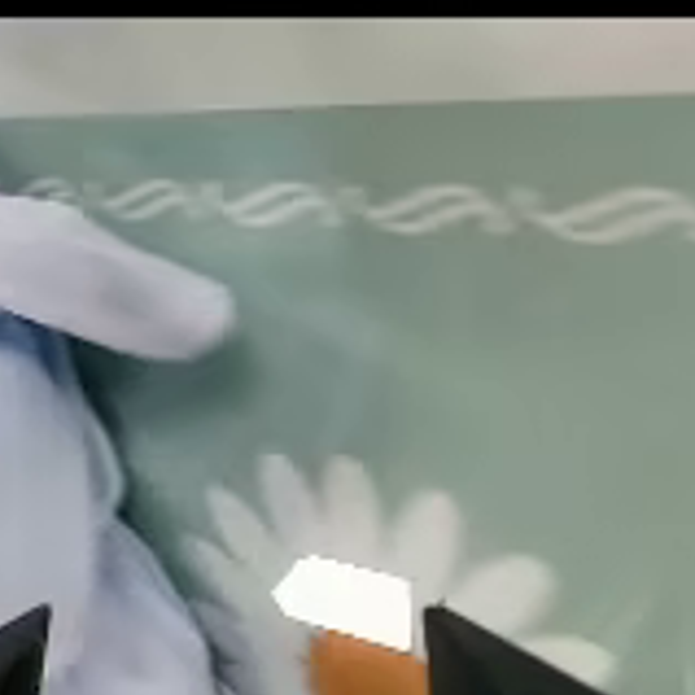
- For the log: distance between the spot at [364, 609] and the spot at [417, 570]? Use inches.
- Approximately 0.8 in
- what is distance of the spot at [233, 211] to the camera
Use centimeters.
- Approximately 23.1 cm
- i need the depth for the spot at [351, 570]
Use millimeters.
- Approximately 241 mm
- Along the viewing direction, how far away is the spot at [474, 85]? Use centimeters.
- Approximately 19.3 cm
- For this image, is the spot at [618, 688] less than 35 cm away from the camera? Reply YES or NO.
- YES
